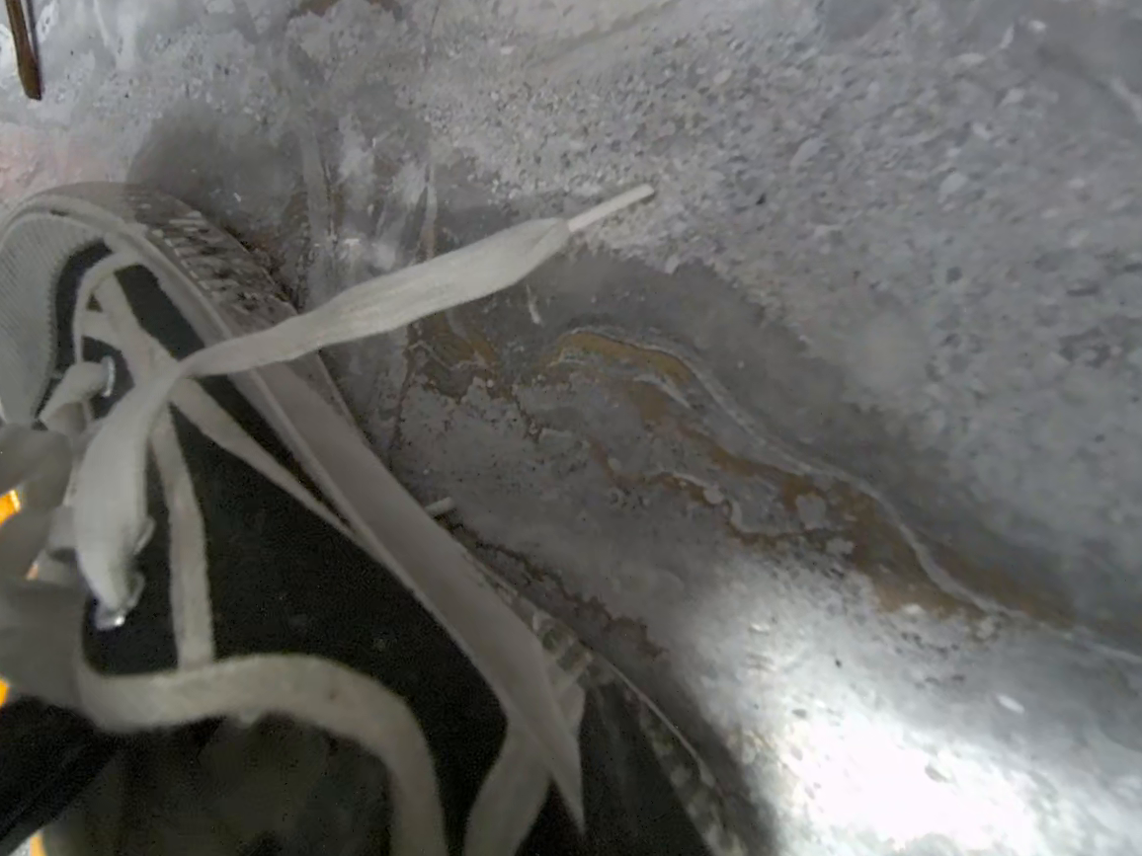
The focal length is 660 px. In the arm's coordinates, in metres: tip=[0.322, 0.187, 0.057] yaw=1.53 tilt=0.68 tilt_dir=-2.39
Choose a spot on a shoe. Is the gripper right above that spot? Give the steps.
Shoe: pixel (385, 776)
Where the gripper would land: (502, 728)
Offset right in the picture ≈ -0.004 m
Offset up in the picture ≈ 0.003 m
Picture right, in the arm's axes = (cos(yaw), sin(yaw)) = (cos(1.53), sin(1.53)) = (0.041, 0.999)
Picture up, in the arm's axes = (-sin(yaw), cos(yaw)) = (-0.999, 0.041)
Move = offset right * picture right + offset up * picture up = -0.004 * (0.041, 0.999) + 0.003 * (-0.999, 0.041) = (-0.003, -0.004) m
Goal = tip + move = (0.322, 0.187) + (-0.003, -0.004) = (0.319, 0.183) m
Length of the move = sqrt((-0.003)^2 + (-0.004)^2) = 0.005 m
Lined up (within 0.02 m)? 0.005 < 0.02, so yes
